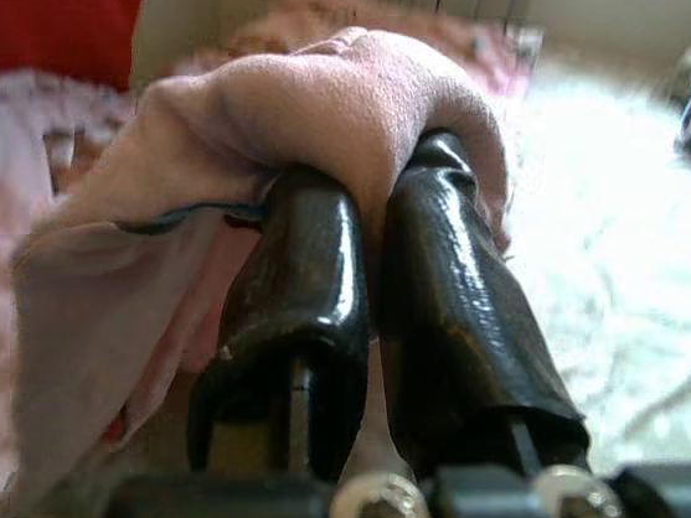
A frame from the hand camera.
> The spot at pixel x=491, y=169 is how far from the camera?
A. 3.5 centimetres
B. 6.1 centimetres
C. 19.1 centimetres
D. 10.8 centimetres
D. 10.8 centimetres
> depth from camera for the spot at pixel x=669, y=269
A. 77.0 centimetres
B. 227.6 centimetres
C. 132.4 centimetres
A. 77.0 centimetres
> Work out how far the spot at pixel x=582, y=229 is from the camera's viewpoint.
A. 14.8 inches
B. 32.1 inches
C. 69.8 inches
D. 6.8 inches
B. 32.1 inches
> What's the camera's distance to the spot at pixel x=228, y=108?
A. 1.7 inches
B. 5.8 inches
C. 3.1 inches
C. 3.1 inches
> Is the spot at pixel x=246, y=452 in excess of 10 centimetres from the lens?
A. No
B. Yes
A. No
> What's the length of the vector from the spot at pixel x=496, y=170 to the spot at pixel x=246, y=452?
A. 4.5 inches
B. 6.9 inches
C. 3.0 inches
C. 3.0 inches
